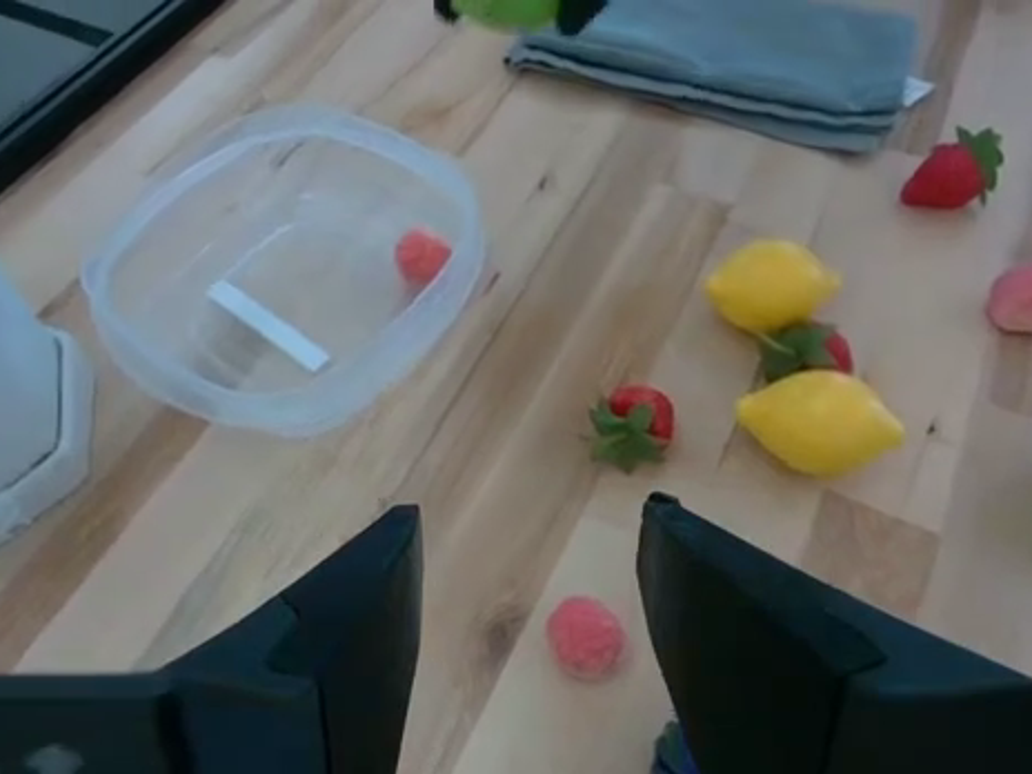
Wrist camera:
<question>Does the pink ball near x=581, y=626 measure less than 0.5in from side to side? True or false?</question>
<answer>False.</answer>
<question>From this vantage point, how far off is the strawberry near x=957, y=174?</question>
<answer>14.3in.</answer>
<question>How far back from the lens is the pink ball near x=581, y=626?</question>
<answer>10.4in.</answer>
